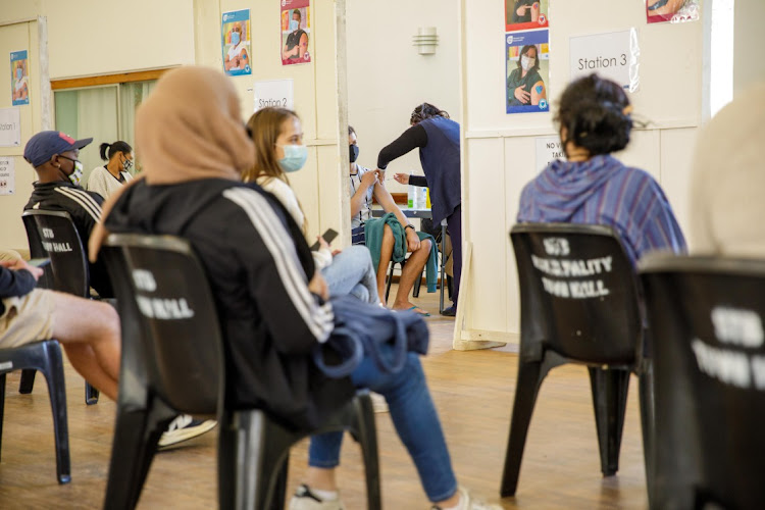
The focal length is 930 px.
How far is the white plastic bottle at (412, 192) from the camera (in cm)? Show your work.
Edges: (412, 171), (412, 208)
True size ≈ 35.5 cm
Size in the image = 208 − 171 = 37 px
Depth = focal length × true size ÷ size in the image = 930 × 35.5 ÷ 37 = 892.3 cm
